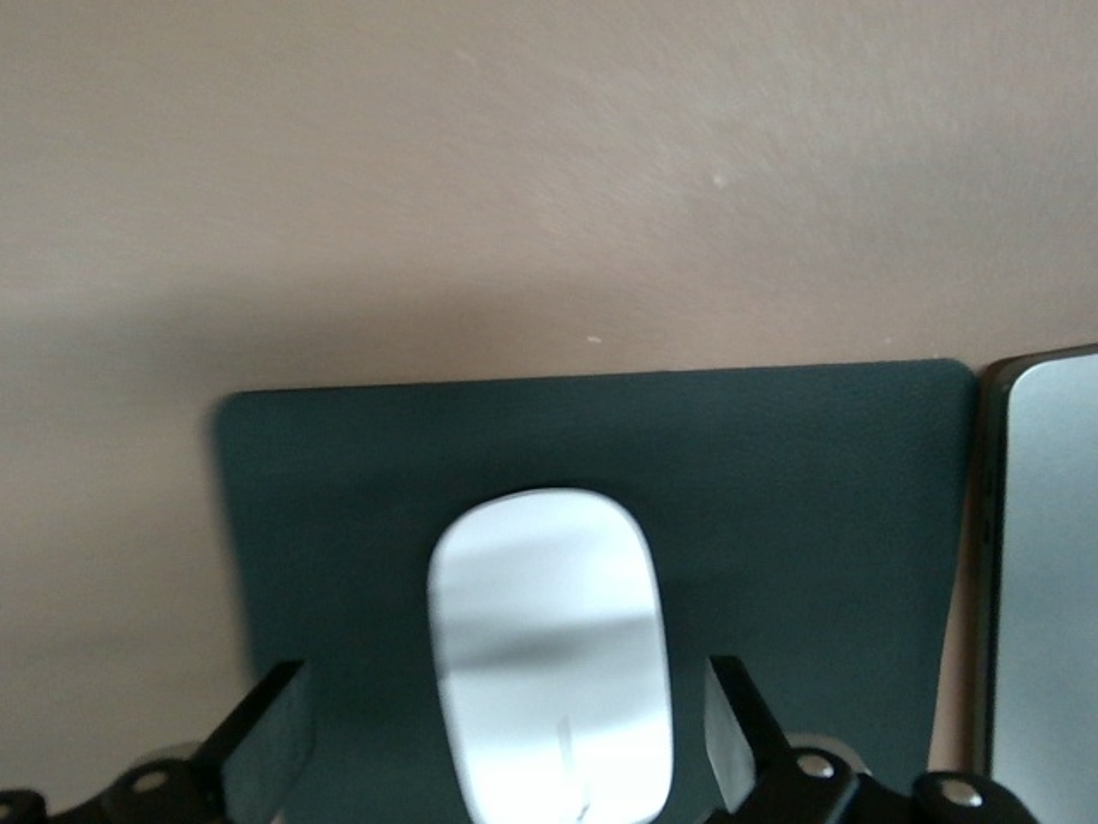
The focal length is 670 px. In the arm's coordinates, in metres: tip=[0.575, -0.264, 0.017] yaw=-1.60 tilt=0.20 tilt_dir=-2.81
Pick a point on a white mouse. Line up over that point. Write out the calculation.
White mouse: at (546, 642)
Spot straight below the gripper: (512, 654)
Offset right in the picture ≈ 0.009 m
Offset up in the picture ≈ 0.002 m
Picture right, in the arm's axes = (cos(yaw), sin(yaw)) = (cos(-1.60), sin(-1.60)) = (-0.029, -1.000)
Picture up, in the arm's axes = (-sin(yaw), cos(yaw)) = (1.000, -0.029)
Move = offset right × picture right + offset up × picture up = 0.009 × (-0.029, -1.000) + 0.002 × (1.000, -0.029) = (0.002, -0.009) m
New position = tip + move = (0.575, -0.264) + (0.002, -0.009) = (0.577, -0.273) m
Distance to move = √(0.002² + (-0.009)²) = 0.009 m
Lined up before the move (within 0.02 m)? 0.009 < 0.02, so yes
